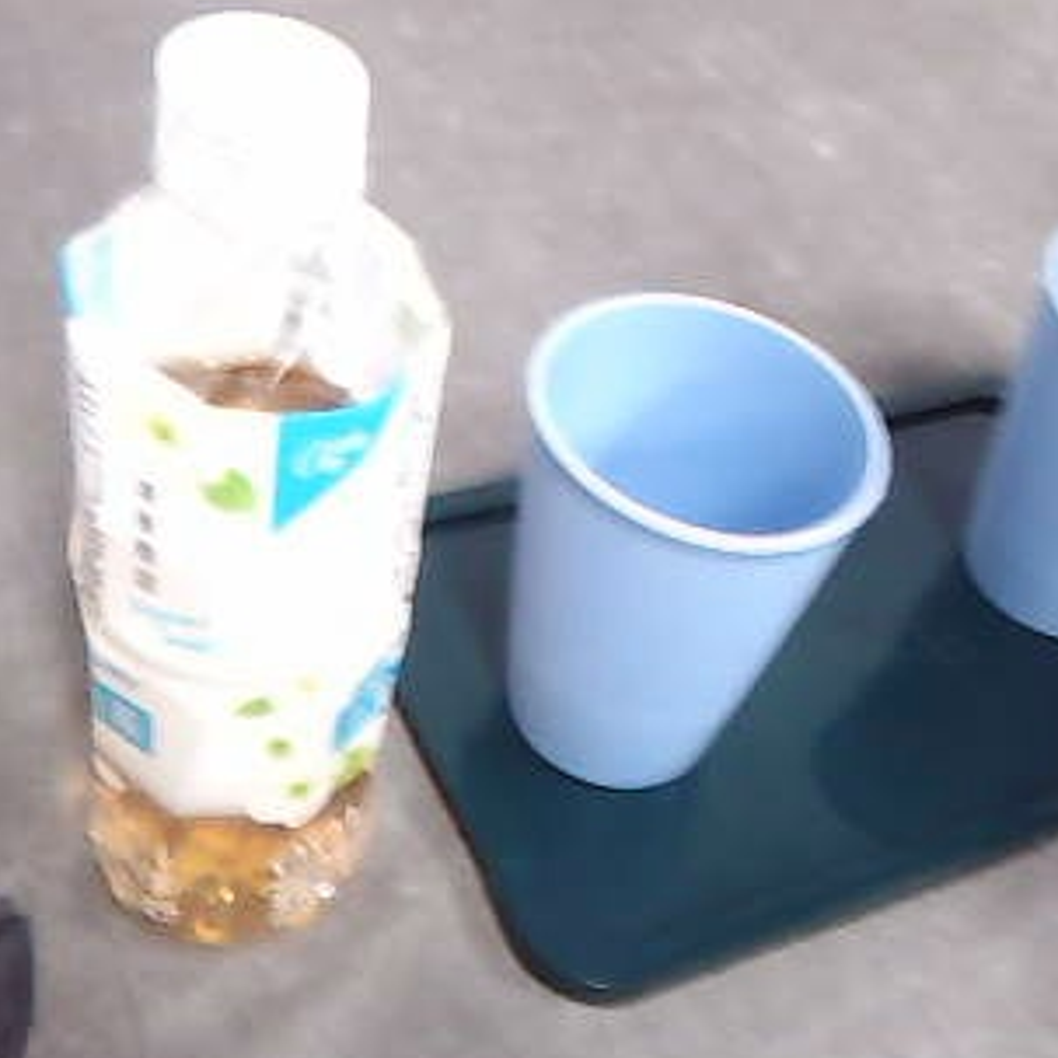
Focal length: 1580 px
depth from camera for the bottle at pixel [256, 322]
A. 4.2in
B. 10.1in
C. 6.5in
B.
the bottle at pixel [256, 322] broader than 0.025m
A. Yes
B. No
A.
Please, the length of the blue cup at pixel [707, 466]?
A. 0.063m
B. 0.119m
B.
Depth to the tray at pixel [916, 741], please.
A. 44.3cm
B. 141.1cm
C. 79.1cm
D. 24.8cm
A.
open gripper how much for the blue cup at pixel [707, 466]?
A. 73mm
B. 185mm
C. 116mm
A.
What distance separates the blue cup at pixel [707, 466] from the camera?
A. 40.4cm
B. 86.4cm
A.
